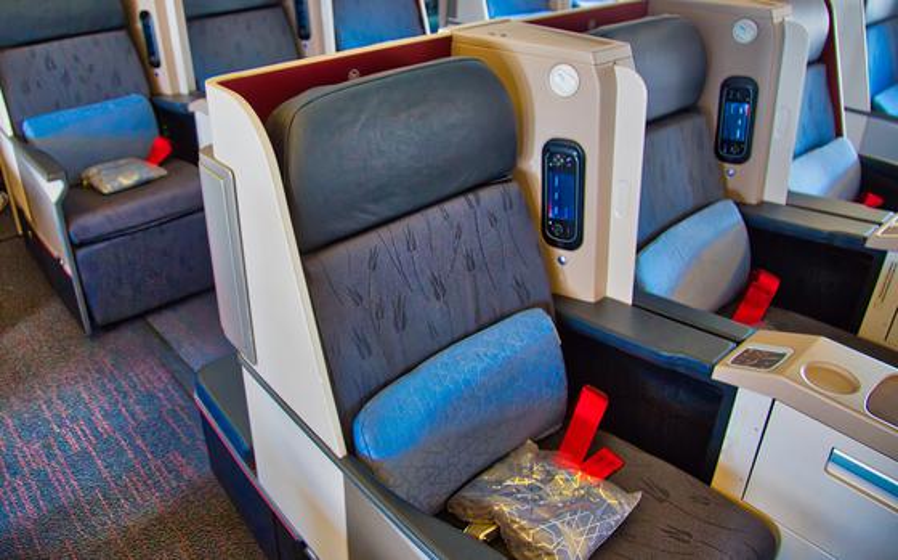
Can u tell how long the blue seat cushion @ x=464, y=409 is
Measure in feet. 1.3 ft
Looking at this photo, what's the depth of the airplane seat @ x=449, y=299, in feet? 6.4 ft
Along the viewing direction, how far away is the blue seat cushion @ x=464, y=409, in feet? 6.1 ft
